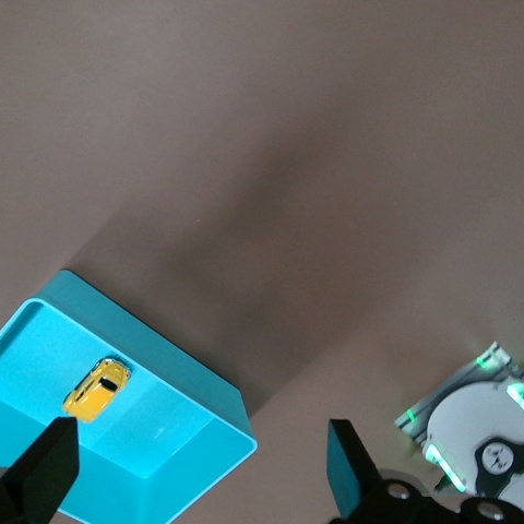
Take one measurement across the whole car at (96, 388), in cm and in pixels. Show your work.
True size ~ 4.7 cm
Edge pixels: (84, 377), (110, 402)
Apparent size = sqrt((110 - 84)**2 + (402 - 377)**2) = 36 px
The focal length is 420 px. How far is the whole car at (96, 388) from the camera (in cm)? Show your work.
Distance from the camera = focal length * true size / apparent size = 420 * 4.7 / 36 = 54.8 cm
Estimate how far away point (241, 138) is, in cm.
46.9
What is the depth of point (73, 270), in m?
0.509
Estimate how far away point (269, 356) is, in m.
0.587
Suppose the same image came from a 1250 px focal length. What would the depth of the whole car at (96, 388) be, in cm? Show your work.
Distance from the camera = focal length * true size / apparent size = 1250 * 4.7 / 36 = 163.2 cm
